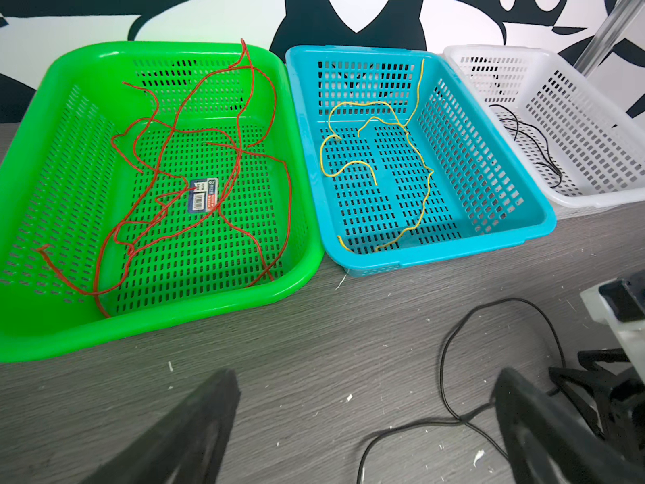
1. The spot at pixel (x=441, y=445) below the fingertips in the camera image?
Yes.
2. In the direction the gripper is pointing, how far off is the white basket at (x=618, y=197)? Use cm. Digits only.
25.3
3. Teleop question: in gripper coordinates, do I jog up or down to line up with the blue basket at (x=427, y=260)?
down
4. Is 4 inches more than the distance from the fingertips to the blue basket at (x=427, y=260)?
No.
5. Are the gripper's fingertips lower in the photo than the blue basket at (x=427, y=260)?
Yes.
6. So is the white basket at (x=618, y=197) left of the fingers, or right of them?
right
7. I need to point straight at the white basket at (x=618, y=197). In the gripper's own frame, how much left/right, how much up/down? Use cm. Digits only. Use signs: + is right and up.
[32.0, -2.6]
